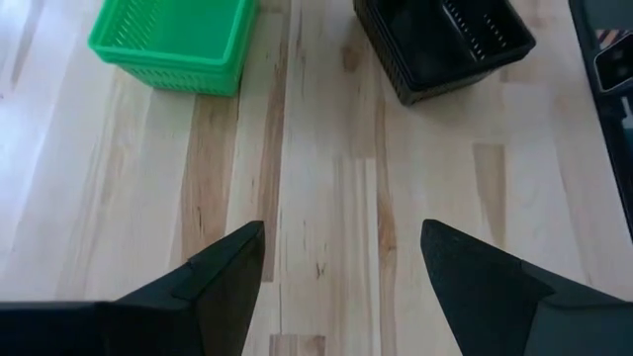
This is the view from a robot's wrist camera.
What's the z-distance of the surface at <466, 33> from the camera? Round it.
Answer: 0.34m
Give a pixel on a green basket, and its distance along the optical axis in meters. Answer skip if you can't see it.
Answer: <174, 40>, 0.33m
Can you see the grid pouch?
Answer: No
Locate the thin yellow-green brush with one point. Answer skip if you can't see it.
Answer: skip
